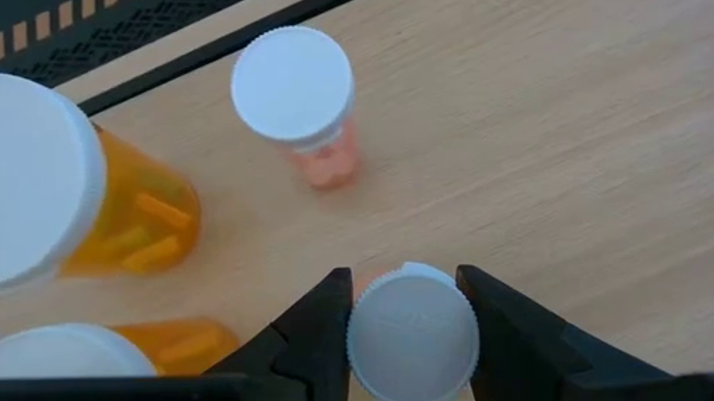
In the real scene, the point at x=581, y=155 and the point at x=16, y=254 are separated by 6.1 inches, point to point.
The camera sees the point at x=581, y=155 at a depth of 5.9 inches.
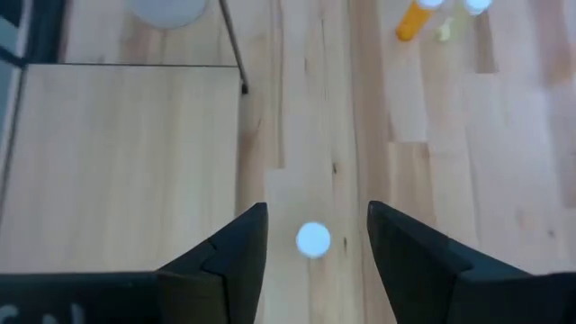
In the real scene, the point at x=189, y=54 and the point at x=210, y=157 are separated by 5.5 inches, point to point.
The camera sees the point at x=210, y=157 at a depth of 10.1 inches.
